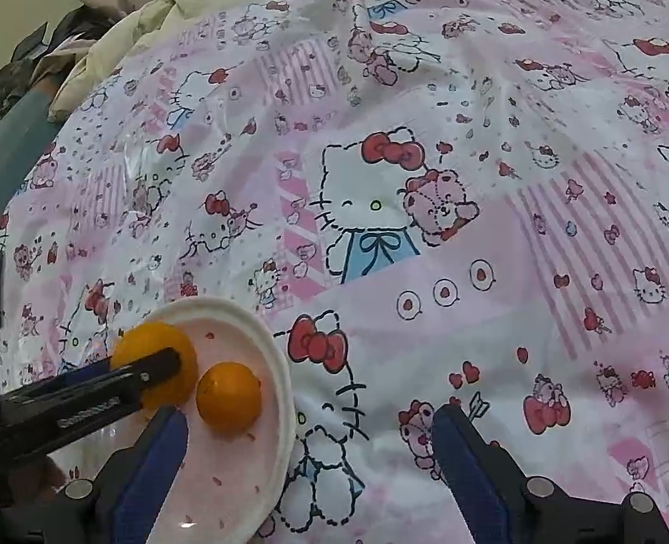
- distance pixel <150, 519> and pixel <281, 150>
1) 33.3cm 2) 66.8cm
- 1
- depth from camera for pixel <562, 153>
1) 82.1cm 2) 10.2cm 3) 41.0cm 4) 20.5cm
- 4
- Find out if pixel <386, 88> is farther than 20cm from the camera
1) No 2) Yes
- 2
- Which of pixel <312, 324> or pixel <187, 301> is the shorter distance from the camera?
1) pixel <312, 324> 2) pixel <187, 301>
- 1
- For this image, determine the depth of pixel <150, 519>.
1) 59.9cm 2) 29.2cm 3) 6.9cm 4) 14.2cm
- 3
